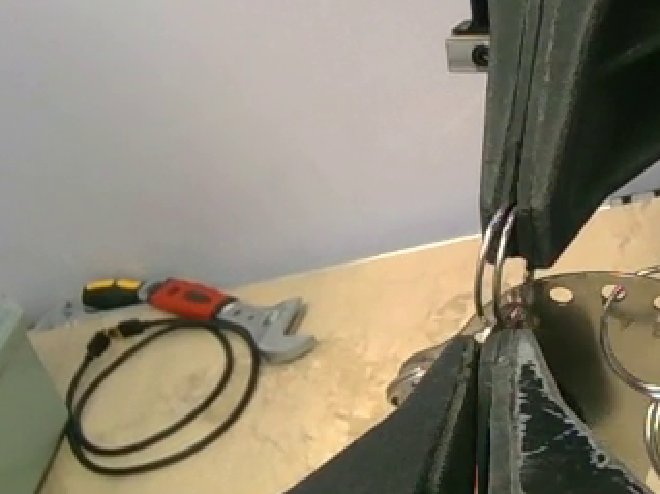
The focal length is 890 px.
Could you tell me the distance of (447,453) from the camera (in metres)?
0.10

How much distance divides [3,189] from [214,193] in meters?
0.21

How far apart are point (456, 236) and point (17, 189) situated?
42.8cm

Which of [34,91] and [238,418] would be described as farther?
[34,91]

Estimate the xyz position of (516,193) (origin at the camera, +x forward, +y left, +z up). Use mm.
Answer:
(146, -31, 9)

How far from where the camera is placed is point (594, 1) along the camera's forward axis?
5.85 inches

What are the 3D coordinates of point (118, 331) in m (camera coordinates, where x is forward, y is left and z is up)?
(0.893, 0.187, -0.077)

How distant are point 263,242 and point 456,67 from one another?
0.70 metres

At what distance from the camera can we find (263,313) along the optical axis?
805 mm

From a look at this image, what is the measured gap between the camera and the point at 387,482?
0.287 ft

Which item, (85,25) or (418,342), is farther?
(85,25)

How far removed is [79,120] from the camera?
88.6cm

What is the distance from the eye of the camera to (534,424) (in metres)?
0.10

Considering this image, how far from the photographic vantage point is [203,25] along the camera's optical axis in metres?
0.80

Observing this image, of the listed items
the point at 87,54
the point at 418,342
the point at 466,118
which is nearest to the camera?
the point at 418,342

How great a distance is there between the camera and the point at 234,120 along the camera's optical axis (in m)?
0.85

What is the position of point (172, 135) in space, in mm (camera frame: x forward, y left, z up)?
(872, 139, 104)

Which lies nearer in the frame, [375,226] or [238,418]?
[238,418]

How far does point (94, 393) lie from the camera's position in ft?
2.72

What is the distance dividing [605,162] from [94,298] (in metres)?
0.86

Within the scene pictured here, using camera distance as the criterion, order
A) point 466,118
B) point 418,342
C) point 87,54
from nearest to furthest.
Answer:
point 418,342 → point 466,118 → point 87,54

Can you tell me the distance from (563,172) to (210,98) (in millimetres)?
721

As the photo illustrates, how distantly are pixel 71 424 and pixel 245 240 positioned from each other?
0.23 metres
